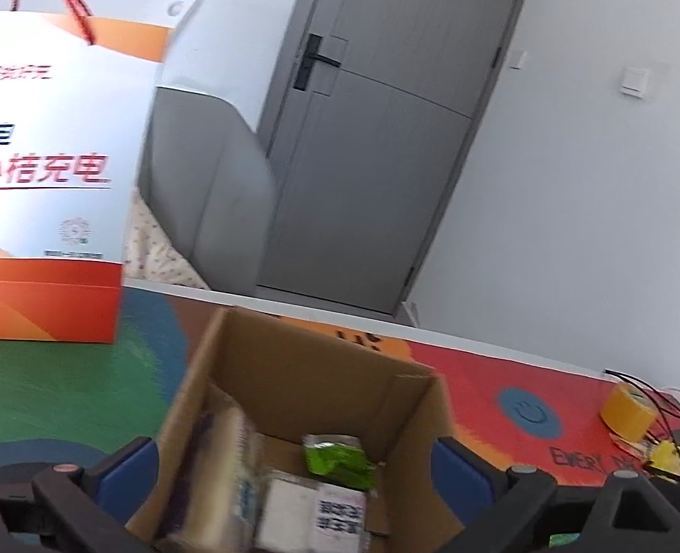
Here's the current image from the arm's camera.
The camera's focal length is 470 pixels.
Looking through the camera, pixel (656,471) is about 465 mm away.
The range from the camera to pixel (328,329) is 521 mm.
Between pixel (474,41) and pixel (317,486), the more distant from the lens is pixel (474,41).
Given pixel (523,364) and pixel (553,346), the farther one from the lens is pixel (553,346).
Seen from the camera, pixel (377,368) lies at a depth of 312 mm.
